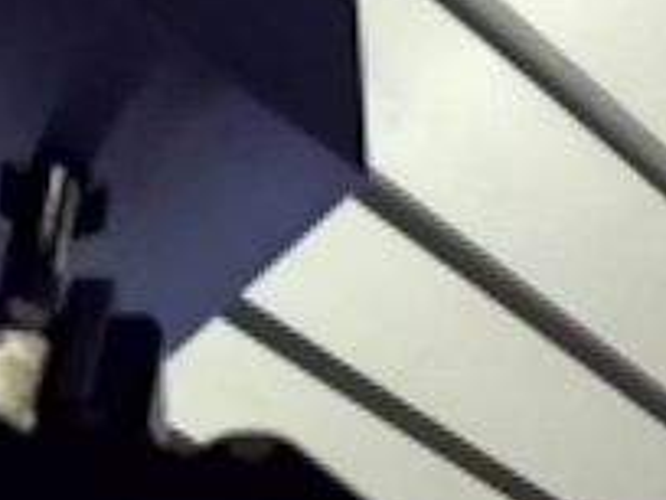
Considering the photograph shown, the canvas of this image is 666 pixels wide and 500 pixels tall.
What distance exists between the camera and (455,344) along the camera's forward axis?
0.321 meters

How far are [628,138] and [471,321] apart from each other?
62mm

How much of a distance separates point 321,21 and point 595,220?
0.099m

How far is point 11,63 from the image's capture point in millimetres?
188

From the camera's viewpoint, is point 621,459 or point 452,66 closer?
point 452,66

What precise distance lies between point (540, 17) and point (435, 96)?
29 mm

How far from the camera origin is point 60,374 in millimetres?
146

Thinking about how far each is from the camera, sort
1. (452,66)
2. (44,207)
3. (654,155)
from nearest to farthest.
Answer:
(44,207), (452,66), (654,155)

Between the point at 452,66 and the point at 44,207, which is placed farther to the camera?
the point at 452,66

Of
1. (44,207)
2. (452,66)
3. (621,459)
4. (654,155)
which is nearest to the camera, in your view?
(44,207)

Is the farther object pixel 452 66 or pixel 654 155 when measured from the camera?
pixel 654 155

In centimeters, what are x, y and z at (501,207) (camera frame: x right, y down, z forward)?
(3.9, -1.0, 29.3)

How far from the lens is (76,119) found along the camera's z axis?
0.639ft

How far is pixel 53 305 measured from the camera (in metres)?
0.176

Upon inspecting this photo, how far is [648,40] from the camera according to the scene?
0.266 m

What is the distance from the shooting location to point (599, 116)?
28.7 centimetres

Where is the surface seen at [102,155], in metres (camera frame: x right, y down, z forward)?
(-0.037, -0.015, 0.199)

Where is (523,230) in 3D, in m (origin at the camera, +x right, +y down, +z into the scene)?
(0.046, -0.005, 0.298)

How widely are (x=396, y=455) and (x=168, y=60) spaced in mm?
187

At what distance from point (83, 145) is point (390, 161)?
0.102 meters

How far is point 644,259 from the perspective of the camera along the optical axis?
11.95 inches

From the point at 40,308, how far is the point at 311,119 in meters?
0.055

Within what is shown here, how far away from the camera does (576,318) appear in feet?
1.070
